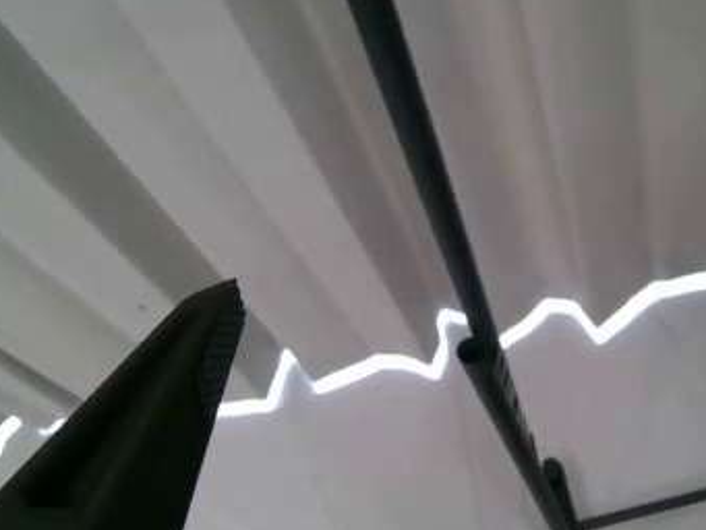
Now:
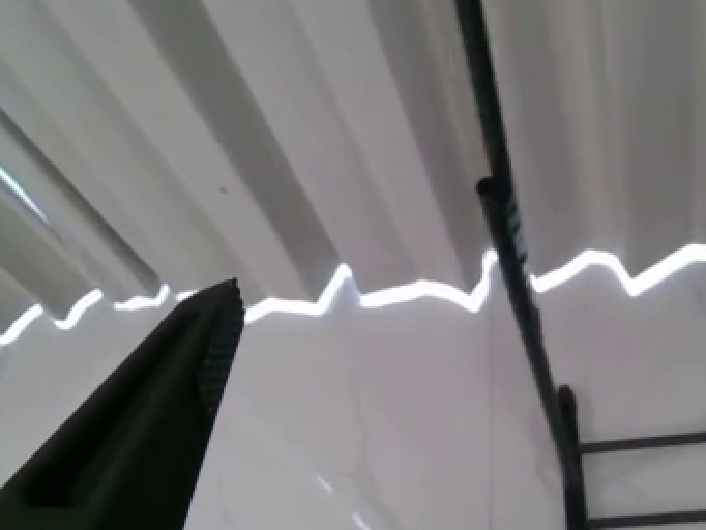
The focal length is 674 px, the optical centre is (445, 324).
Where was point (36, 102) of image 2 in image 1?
out of view
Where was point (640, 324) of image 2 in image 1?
[615, 372]
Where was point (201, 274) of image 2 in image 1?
hidden
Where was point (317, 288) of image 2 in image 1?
[264, 383]
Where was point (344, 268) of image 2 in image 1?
[289, 355]
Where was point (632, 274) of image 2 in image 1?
[596, 320]
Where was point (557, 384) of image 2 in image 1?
[541, 456]
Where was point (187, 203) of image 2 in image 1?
[103, 323]
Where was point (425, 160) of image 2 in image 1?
[364, 243]
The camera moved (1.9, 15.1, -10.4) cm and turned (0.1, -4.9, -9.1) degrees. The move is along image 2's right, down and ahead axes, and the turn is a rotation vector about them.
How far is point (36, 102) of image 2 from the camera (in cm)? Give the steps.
Same point in image 1: out of view, so can't triangulate
Depth by eye: about 112.7 cm
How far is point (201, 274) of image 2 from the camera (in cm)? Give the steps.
Same point in image 1: hidden, so can't triangulate
Depth by eye: about 148.7 cm
